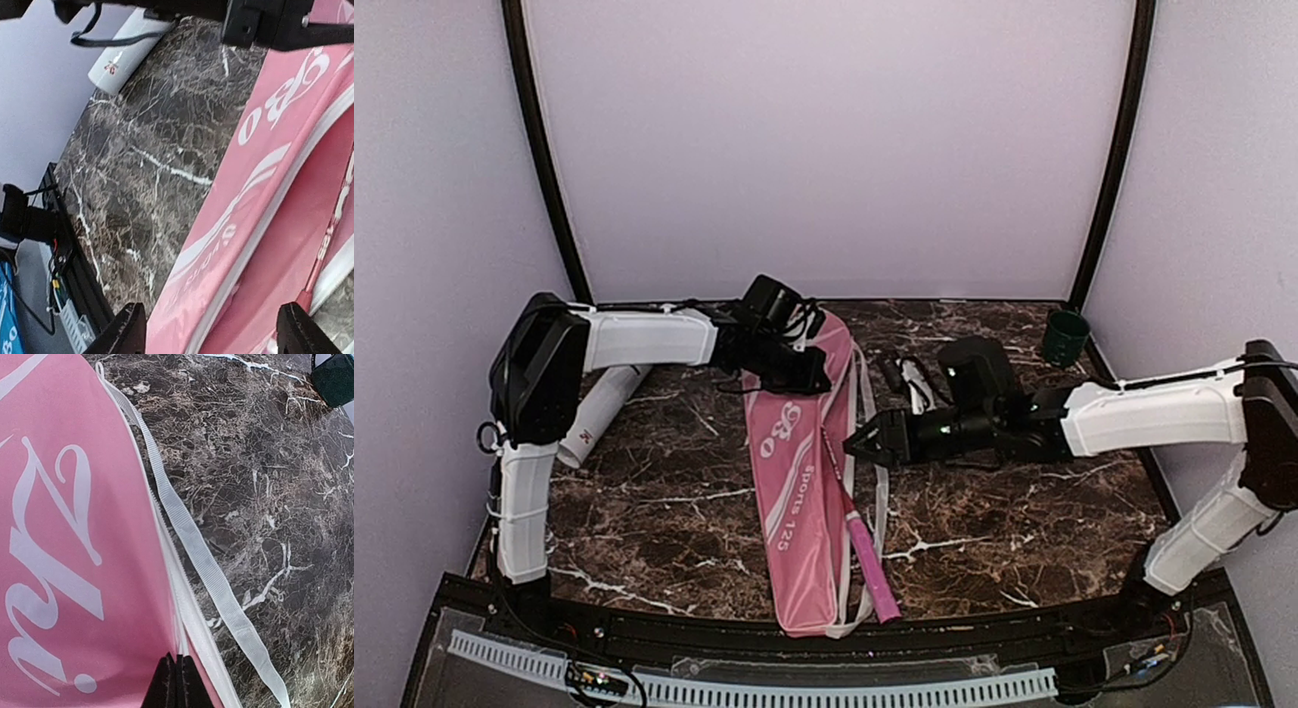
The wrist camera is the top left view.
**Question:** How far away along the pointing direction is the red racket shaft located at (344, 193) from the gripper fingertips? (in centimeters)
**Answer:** Close to 10.5 cm.

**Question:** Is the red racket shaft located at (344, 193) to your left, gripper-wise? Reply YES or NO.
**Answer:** NO.

